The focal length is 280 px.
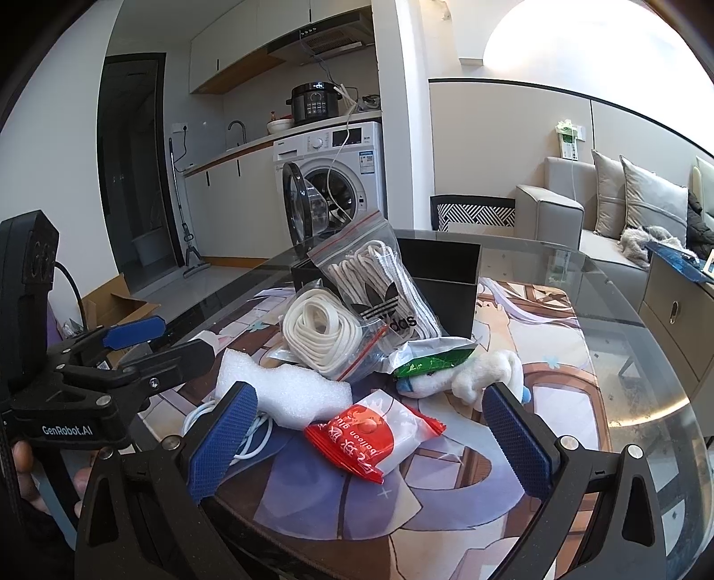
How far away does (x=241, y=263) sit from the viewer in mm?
1940

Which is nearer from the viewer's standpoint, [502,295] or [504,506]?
[504,506]

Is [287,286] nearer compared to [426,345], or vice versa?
[426,345]

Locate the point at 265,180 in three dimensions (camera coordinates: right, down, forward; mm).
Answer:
(-651, -802, 1480)

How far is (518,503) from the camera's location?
113 mm

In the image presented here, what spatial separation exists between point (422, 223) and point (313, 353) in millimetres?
1341

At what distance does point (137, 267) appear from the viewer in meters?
2.292

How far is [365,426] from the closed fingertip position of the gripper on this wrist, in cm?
4.6

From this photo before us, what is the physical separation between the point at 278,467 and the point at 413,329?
0.453 ft

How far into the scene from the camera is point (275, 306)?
0.357m

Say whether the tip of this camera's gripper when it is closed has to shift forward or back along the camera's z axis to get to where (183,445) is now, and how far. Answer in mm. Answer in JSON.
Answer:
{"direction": "back", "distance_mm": 70}

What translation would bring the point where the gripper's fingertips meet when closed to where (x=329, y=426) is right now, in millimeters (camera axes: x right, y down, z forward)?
(-26, 35, 26)

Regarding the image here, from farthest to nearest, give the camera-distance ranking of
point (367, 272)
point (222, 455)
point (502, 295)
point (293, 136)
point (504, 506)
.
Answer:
point (293, 136) → point (502, 295) → point (367, 272) → point (504, 506) → point (222, 455)

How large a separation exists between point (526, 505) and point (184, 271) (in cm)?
253.6

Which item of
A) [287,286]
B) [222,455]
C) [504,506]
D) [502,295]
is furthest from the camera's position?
[287,286]

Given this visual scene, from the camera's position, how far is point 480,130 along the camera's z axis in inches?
50.56

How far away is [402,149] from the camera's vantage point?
107.0cm

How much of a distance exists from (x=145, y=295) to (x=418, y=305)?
2.391 m

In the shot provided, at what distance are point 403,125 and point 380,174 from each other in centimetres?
26.1

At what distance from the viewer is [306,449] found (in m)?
0.166

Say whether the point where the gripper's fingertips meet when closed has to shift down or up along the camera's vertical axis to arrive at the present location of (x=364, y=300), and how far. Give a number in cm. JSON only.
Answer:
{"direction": "up", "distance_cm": 4.3}

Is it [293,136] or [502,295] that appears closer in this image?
[502,295]

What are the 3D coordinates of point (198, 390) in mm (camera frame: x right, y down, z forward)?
(-165, 78, 217)

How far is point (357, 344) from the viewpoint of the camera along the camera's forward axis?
0.198 meters

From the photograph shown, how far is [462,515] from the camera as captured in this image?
0.115 metres

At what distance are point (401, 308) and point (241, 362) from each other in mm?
119

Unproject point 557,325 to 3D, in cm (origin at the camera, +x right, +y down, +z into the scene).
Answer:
(21.6, 1.9, 26.3)
